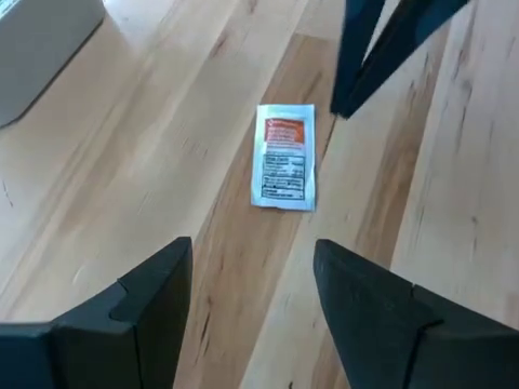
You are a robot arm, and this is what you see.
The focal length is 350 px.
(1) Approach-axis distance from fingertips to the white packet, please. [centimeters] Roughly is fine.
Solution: approximately 8 cm
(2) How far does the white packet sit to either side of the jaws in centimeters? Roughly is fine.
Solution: 2 cm to the right
